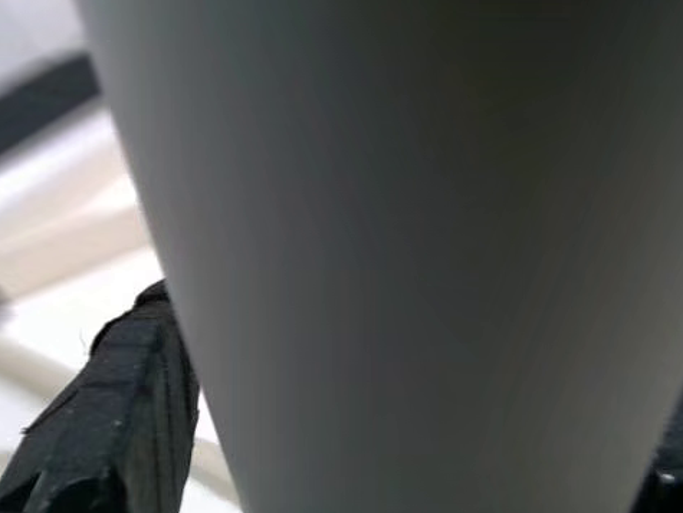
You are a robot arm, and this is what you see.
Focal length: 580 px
depth reading for pixel (514, 227) = 5 cm
pixel (133, 378) to pixel (337, 153) straight line = 4 cm
pixel (133, 378) distance from viewpoint = 7 cm
distance camera to pixel (337, 153) = 5 cm
pixel (263, 119) distance to camera = 5 cm
